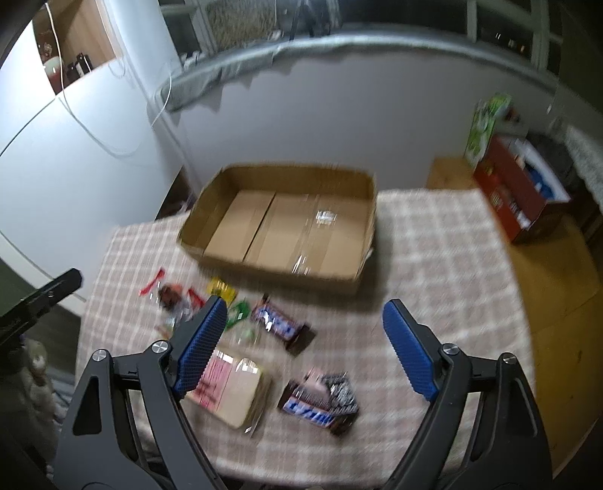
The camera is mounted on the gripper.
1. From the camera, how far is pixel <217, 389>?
199 mm
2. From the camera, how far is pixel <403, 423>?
172 mm
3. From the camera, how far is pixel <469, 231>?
289 mm
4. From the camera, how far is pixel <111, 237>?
440 mm
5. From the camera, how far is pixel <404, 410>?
181 mm
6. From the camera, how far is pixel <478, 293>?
236 mm
